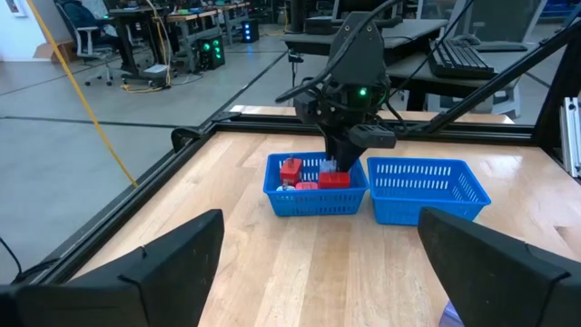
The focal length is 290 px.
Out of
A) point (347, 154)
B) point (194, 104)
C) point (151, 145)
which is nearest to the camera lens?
point (347, 154)

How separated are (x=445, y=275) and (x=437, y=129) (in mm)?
617

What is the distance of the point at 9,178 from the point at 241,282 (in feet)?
8.959

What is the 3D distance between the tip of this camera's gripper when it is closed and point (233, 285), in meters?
0.286

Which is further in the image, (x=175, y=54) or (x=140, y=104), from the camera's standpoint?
(x=175, y=54)

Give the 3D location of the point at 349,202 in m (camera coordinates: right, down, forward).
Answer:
(0.083, 0.052, 0.431)

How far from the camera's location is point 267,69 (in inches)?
174.60

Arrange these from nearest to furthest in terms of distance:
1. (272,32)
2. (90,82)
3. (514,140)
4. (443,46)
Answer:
1. (514,140)
2. (443,46)
3. (90,82)
4. (272,32)

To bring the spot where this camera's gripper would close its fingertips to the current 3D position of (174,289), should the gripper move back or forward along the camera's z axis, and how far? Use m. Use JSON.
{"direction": "back", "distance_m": 0.037}

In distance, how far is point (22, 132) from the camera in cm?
290.4

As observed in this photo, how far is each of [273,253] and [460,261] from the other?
12.99 inches

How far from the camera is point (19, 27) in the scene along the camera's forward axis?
4.928m

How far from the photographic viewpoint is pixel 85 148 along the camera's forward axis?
8.333 ft

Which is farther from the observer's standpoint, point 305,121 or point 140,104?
point 140,104

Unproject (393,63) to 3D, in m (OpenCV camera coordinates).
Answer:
(0.347, -0.357, 1.011)

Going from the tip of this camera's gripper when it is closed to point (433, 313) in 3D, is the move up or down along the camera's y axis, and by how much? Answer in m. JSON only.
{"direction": "down", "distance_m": 0.138}

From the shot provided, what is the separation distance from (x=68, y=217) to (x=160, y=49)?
3289 mm

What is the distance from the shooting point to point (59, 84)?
14.394 ft

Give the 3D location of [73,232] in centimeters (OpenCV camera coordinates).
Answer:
(-123.9, 37.3, 164.0)

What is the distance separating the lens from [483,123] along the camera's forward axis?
0.663 m

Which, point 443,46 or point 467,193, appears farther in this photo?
point 443,46

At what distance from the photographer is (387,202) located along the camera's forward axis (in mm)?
395

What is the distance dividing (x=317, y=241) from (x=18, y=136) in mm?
3607

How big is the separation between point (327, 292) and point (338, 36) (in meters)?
0.289

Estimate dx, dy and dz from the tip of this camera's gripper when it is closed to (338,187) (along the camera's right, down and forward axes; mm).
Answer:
(56, 11, 321)

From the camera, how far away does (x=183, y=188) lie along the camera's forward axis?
1.744 ft

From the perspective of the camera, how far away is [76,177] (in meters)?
2.139
